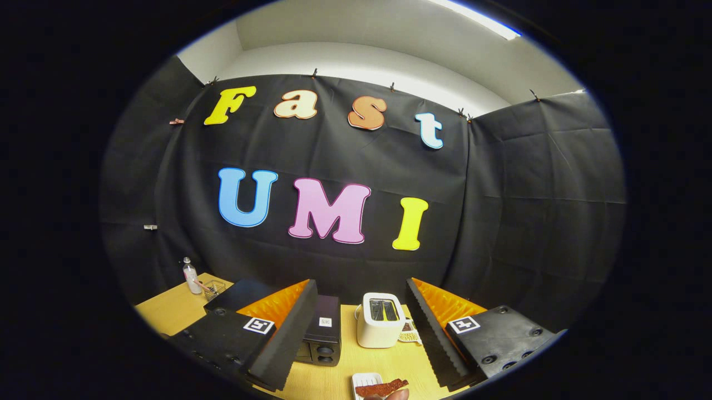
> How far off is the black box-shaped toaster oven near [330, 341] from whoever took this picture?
Roughly 26.6 centimetres.
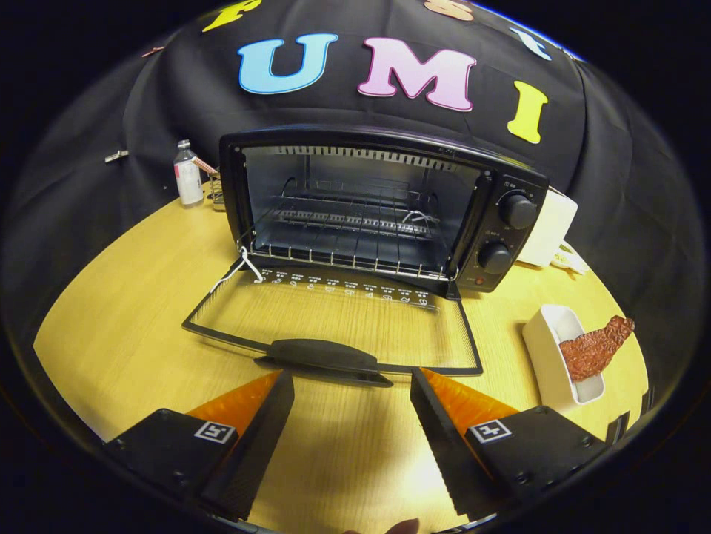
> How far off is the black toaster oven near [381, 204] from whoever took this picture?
Roughly 39.6 centimetres.
